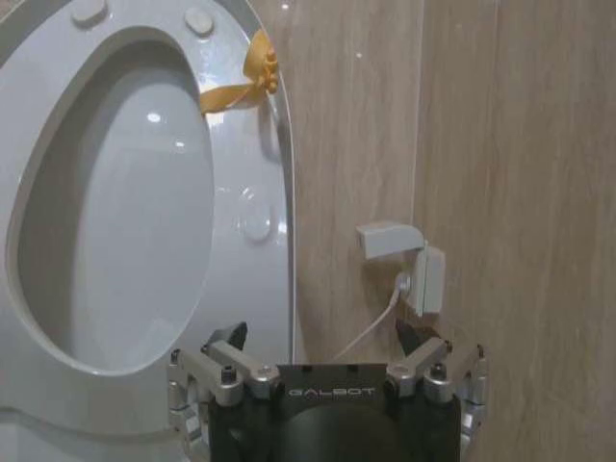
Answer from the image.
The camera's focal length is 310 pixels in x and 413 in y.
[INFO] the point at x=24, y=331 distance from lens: 298 mm
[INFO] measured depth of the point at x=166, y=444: 334 mm
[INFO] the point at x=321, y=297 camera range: 583 mm
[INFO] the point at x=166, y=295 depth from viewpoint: 369 mm
